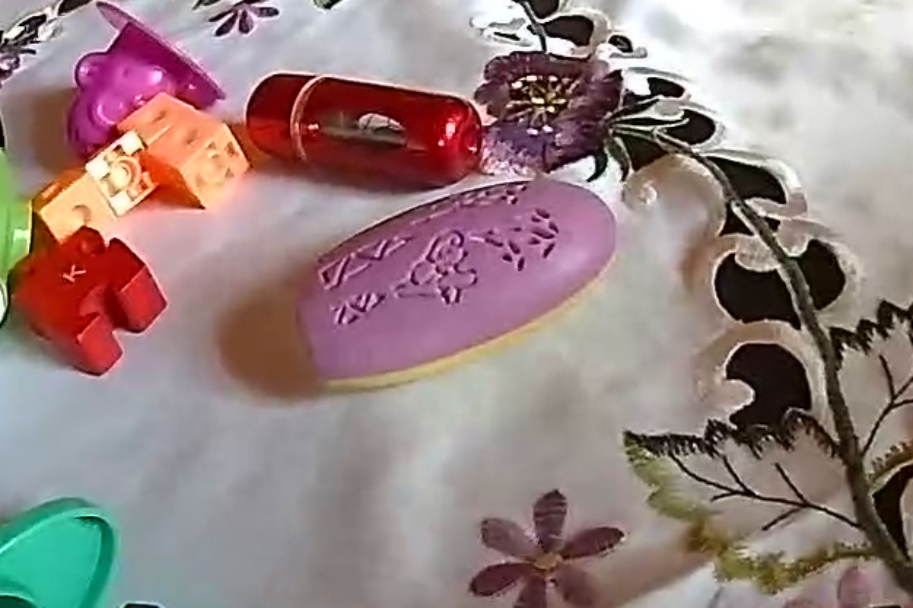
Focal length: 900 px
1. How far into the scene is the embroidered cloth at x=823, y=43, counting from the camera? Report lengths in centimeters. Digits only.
26.7
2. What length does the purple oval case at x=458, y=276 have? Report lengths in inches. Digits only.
2.9
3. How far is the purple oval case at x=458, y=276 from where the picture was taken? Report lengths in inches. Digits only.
7.3
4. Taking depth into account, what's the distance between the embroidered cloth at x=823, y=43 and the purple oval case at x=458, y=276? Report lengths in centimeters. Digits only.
16.4
